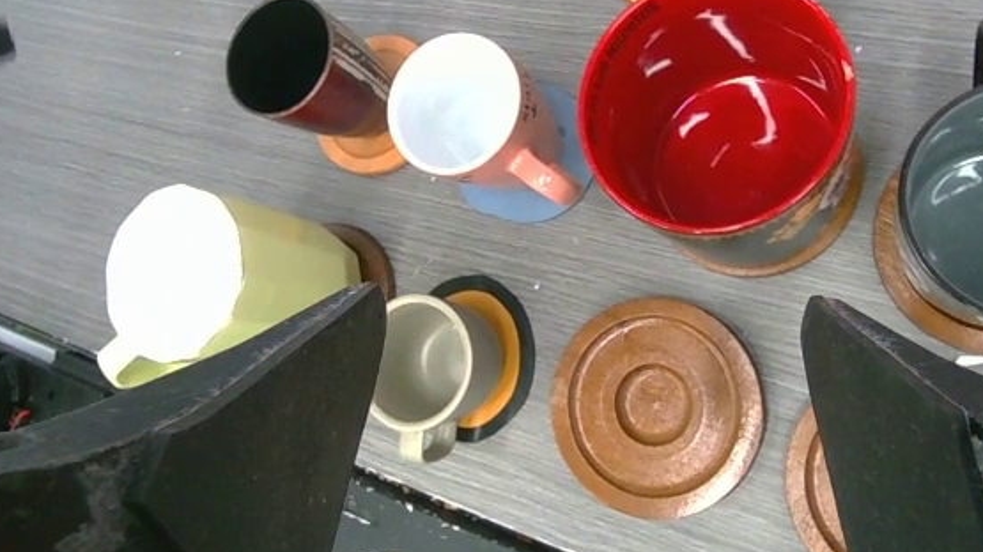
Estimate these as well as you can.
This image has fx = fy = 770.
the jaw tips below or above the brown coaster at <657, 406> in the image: Above.
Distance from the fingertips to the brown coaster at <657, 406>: 25 centimetres.
